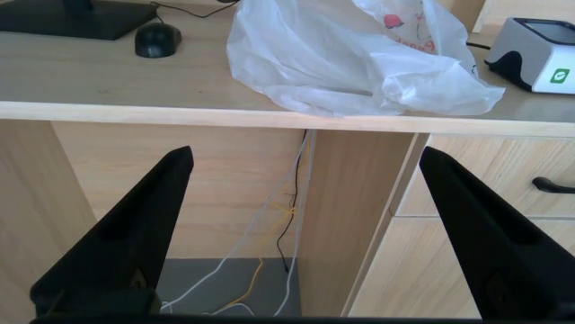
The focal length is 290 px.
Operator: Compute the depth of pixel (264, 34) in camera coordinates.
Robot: Pixel (264, 34) sits about 11.7 inches away.
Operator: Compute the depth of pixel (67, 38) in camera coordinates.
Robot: Pixel (67, 38) sits about 16.5 inches away.
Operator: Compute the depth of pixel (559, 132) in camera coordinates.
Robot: Pixel (559, 132) sits about 12.4 inches away.
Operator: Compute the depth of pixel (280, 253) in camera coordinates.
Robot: Pixel (280, 253) sits about 46.7 inches away.
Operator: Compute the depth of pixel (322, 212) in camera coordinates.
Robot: Pixel (322, 212) sits about 30.6 inches away.
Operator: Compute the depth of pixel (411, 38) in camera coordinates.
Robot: Pixel (411, 38) sits about 17.0 inches away.
